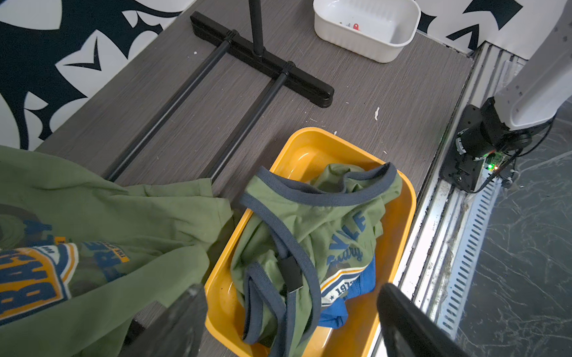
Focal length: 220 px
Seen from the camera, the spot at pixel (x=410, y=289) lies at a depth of 41 centimeters.
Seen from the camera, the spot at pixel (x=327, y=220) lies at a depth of 32 centimeters.
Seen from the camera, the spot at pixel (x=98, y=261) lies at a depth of 24 centimeters.
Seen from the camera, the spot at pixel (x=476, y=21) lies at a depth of 56 centimeters.
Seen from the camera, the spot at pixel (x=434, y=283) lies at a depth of 41 centimeters.
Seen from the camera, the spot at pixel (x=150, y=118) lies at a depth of 48 centimeters.
